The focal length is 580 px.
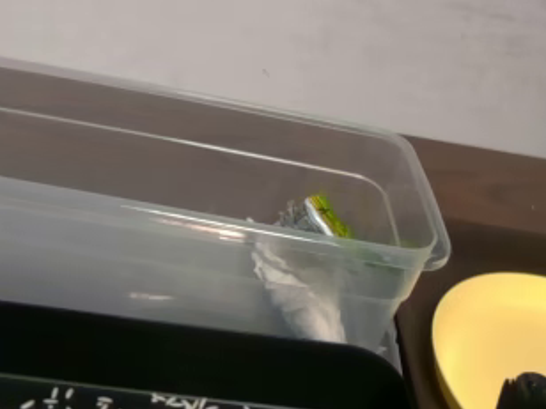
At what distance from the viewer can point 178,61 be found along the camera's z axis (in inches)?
22.80

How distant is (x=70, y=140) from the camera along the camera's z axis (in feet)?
1.209

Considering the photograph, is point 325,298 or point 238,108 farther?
point 238,108

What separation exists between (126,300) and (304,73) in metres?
0.369

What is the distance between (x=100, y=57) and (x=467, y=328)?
429mm

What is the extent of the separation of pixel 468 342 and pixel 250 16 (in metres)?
0.363

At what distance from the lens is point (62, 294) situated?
285 millimetres

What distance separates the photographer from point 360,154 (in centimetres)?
36.6

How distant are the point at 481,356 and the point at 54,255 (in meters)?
0.252

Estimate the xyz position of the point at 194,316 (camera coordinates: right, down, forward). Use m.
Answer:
(-0.040, 0.057, 0.291)

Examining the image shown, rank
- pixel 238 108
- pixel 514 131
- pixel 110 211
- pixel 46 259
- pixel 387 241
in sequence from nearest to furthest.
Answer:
pixel 110 211 → pixel 46 259 → pixel 387 241 → pixel 238 108 → pixel 514 131

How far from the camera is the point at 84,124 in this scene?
0.363 meters

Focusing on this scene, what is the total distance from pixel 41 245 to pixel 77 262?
0.061 feet

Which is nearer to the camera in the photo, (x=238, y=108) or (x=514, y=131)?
(x=238, y=108)

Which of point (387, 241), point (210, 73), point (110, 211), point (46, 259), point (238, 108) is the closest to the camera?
point (110, 211)

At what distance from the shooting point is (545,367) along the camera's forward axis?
14.06 inches

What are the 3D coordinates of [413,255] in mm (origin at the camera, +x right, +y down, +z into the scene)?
(62, 23, 258)

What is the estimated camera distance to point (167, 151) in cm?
37.1

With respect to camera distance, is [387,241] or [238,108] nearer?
[387,241]

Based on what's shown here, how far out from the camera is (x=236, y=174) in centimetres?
37.9

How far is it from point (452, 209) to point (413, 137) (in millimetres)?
141

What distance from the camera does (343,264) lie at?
10.37 inches

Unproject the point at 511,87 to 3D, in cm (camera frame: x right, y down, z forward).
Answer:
(24.3, -12.0, 60.4)
